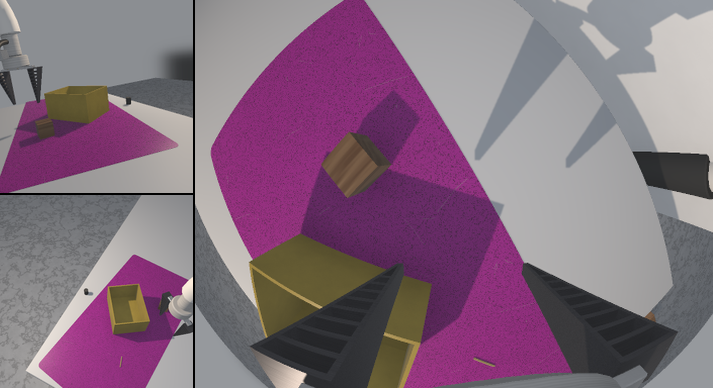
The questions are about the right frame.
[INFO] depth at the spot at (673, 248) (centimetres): 113.0
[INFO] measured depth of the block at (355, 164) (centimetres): 15.9
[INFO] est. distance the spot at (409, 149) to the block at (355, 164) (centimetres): 5.3
